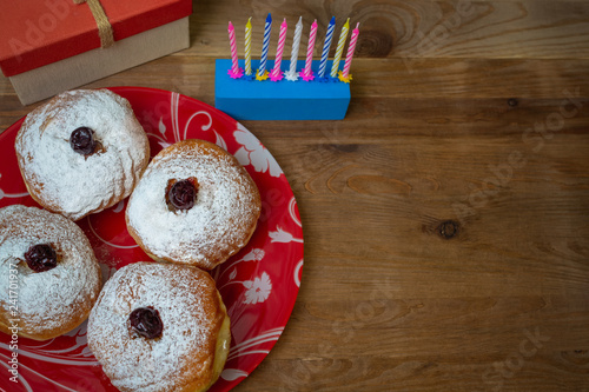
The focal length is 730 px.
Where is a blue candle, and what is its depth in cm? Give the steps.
Location: (265, 46)
Endpoints: (260, 77), (269, 14)
Apparent span = sqrt((269 - 260)**2 + (77 - 14)**2) = 64 px
Physical span ~ 4.3 cm
Distance from the camera = focal length * physical span / apparent span = 730 * 4.3 / 64 = 49.0 cm
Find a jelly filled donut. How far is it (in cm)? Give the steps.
Location: (160, 329)
Endpoints: (91, 313), (229, 344)
Apparent span = sqrt((229 - 91)**2 + (344 - 313)**2) = 141 px
Physical span ~ 8.5 cm
Distance from the camera = focal length * physical span / apparent span = 730 * 8.5 / 141 = 44.0 cm
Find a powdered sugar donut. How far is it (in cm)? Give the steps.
Location: (81, 152)
Endpoints: (26, 185), (136, 119)
Apparent span = sqrt((136 - 26)**2 + (185 - 119)**2) = 128 px
Physical span ~ 8.2 cm
Distance from the camera = focal length * physical span / apparent span = 730 * 8.2 / 128 = 46.8 cm
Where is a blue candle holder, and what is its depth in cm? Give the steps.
Location: (279, 94)
Endpoints: (214, 91), (349, 99)
Apparent span = sqrt((349 - 214)**2 + (99 - 91)**2) = 135 px
Physical span ~ 9.7 cm
Distance from the camera = focal length * physical span / apparent span = 730 * 9.7 / 135 = 52.5 cm
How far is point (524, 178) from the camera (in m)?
0.56
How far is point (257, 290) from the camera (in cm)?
48.5
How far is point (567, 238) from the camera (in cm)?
54.7
